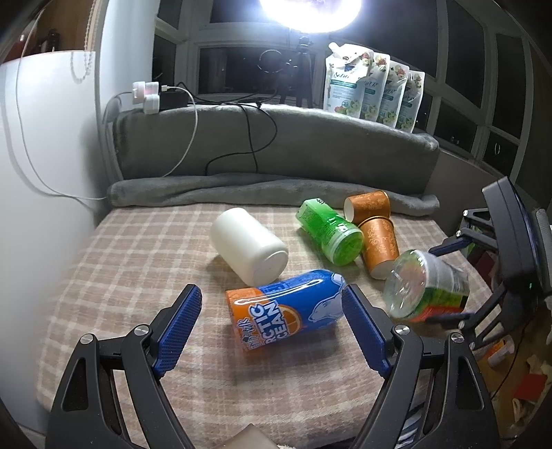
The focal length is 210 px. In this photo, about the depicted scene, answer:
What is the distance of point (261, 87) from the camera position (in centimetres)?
99.2

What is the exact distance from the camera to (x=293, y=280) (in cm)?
21.7

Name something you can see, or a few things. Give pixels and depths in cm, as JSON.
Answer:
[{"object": "grey cushion", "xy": [276, 145], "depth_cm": 42.0}, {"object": "checked beige blanket", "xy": [145, 262], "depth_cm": 28.7}, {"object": "green bottle", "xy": [329, 235], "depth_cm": 30.4}, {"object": "white jar", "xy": [248, 247], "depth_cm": 24.8}]

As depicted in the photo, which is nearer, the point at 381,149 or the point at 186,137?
the point at 186,137

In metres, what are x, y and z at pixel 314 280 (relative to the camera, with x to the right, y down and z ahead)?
(0.043, 0.052, 0.209)

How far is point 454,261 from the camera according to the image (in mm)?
342

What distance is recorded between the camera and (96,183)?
1.228ft

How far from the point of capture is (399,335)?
2.57 inches

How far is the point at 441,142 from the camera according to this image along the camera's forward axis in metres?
1.131

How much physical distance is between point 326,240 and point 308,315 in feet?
0.461

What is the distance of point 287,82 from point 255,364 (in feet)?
1.792

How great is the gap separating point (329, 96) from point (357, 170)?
0.756 ft

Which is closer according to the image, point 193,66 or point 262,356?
point 262,356

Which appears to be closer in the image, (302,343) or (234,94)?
(302,343)

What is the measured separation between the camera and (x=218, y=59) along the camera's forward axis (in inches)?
33.73

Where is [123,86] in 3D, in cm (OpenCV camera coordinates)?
(-41.3, -39.8, 37.8)

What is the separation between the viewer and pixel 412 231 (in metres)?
0.422

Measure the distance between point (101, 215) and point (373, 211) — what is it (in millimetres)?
628
